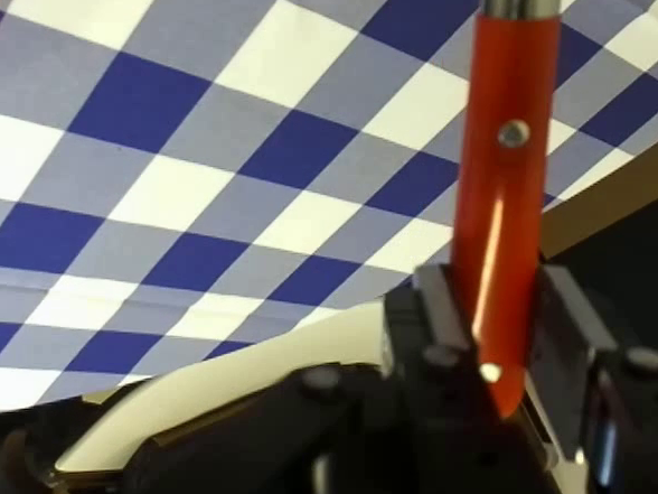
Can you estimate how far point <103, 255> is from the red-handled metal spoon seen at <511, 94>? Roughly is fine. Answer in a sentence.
Taking depth into account, the red-handled metal spoon seen at <511, 94> and point <103, 255> are 0.28 meters apart.
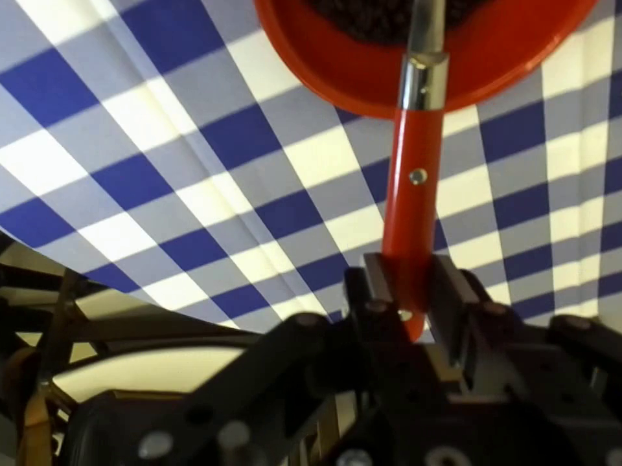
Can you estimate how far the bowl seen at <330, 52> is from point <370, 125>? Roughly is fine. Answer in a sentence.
Taking depth into account, point <370, 125> and the bowl seen at <330, 52> are 0.08 meters apart.
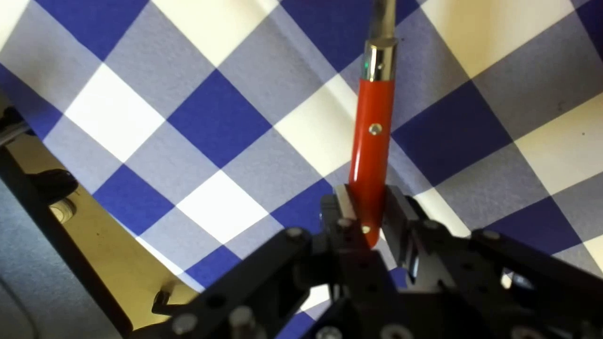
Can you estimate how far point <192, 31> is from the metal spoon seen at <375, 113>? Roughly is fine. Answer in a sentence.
Taking depth into account, the metal spoon seen at <375, 113> and point <192, 31> are 0.09 meters apart.
